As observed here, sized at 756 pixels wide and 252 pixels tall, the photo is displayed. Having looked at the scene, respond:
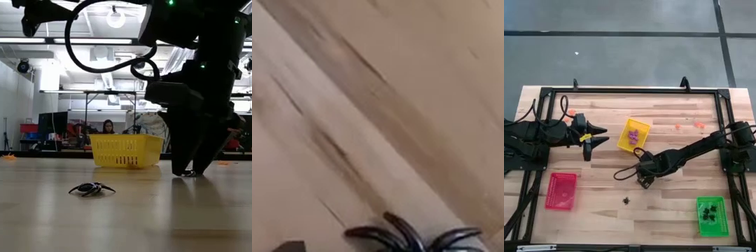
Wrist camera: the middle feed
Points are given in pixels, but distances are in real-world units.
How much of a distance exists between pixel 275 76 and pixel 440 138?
35mm

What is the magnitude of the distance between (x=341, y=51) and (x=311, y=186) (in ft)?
0.091

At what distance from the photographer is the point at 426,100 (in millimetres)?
100

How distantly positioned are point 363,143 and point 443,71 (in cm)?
2.1

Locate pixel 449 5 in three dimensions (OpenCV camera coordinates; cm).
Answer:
(1.4, -2.3, 9.9)

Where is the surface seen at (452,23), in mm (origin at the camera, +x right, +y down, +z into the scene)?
(14, -20, 99)

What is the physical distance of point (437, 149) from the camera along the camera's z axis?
3.91 inches

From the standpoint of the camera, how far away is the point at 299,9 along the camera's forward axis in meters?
0.101

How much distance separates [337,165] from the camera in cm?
10.1

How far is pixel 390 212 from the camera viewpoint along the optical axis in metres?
0.100

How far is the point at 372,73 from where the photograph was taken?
0.100 m

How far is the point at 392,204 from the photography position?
10.0 centimetres

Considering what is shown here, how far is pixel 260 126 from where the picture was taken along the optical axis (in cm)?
10.2

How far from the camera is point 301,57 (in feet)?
0.331

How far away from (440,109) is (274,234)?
4.2cm

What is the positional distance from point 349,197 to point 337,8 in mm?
38

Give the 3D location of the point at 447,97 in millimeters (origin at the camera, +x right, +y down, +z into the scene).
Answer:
(14, -5, 99)
